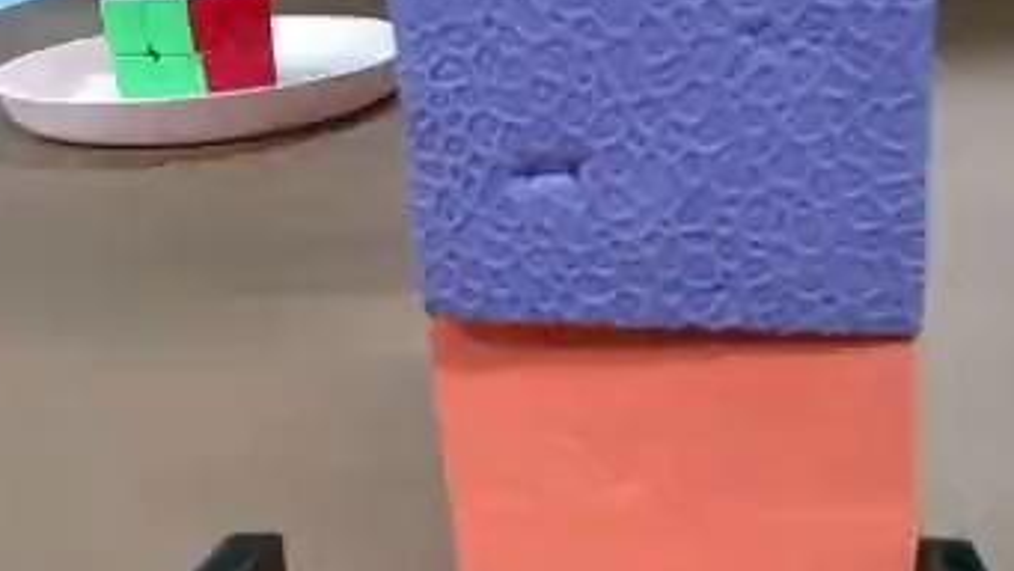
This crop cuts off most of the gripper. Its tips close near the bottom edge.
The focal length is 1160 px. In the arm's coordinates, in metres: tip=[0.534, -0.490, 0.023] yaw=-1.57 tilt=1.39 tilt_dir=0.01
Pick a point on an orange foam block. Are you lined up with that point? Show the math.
Orange foam block: at (682, 545)
Where the gripper would land if it went straight down: (607, 560)
Gap right in the picture ≈ 0.011 m
Gap up in the picture ≈ -0.005 m
Picture right, in the arm's axes = (cos(yaw), sin(yaw)) = (cos(-1.57), sin(-1.57)) = (0.001, -1.000)
Picture up, in the arm's axes = (-sin(yaw), cos(yaw)) = (1.000, 0.001)
Move = gap right * picture right + gap up * picture up = 0.011 * (0.001, -1.000) + (-0.005) * (1.000, 0.001) = (-0.005, -0.011) m
Goal = tip + move = (0.534, -0.490) + (-0.005, -0.011) = (0.529, -0.501) m
Distance to move = sqrt((-0.005)^2 + (-0.011)^2) = 0.012 m
Lined up (within 0.02 m)? 0.012 < 0.02, so yes
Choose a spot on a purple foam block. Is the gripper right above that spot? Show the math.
Purple foam block: at (655, 52)
Where the gripper would land if it went straight down: (607, 560)
Gap right in the picture ≈ 0.011 m
Gap up in the picture ≈ -0.009 m (as if seen from straight overhead; perspective puts the point's pixel above the landing spot)
Picture right, in the arm's axes = (cos(yaw), sin(yaw)) = (cos(-1.57), sin(-1.57)) = (0.001, -1.000)
Picture up, in the arm's axes = (-sin(yaw), cos(yaw)) = (1.000, 0.001)
Move = gap right * picture right + gap up * picture up = 0.011 * (0.001, -1.000) + (-0.009) * (1.000, 0.001) = (-0.009, -0.011) m
Goal = tip + move = (0.534, -0.490) + (-0.009, -0.011) = (0.525, -0.501) m
Distance to move = sqrt((-0.009)^2 + (-0.011)^2) = 0.014 m
Lined up (within 0.02 m)? 0.014 < 0.02, so yes
